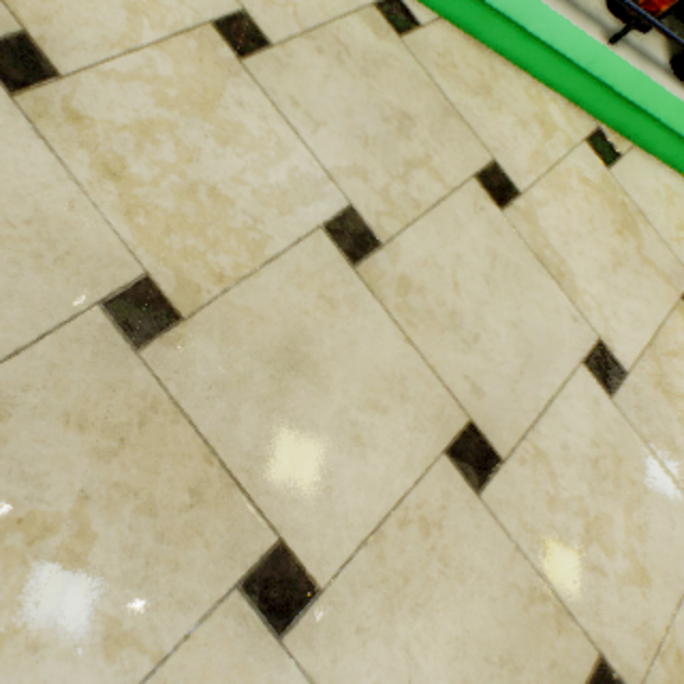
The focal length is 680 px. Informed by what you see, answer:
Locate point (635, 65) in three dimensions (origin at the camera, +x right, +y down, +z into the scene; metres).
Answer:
(0.67, -0.65, 1.72)

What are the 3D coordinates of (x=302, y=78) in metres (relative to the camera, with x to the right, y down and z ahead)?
(-0.08, -0.51, 1.33)

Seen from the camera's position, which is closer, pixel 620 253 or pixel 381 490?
pixel 381 490

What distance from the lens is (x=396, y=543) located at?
1.08 metres

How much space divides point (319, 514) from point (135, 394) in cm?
33

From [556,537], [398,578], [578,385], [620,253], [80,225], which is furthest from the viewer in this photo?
[620,253]

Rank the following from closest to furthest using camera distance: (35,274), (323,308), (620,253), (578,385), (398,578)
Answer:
(35,274) → (398,578) → (323,308) → (578,385) → (620,253)

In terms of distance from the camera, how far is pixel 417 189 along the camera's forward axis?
1.39 meters

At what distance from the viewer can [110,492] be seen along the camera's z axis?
86 centimetres

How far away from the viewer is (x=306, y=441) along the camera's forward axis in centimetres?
105

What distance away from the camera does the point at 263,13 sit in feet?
4.37

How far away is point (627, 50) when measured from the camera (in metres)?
1.72

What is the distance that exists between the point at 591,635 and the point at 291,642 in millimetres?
576

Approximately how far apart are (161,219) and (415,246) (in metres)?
0.51

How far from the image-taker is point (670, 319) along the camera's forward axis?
66.8 inches

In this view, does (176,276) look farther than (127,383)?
Yes

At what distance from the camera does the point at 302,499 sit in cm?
101

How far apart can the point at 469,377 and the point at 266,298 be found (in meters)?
0.42

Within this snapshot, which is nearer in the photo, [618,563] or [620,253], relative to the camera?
[618,563]

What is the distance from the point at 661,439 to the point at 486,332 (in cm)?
47

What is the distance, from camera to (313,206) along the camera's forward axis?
1.23m

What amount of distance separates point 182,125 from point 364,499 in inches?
26.9

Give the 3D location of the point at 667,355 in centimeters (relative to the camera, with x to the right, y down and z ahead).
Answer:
(71, 3, 164)
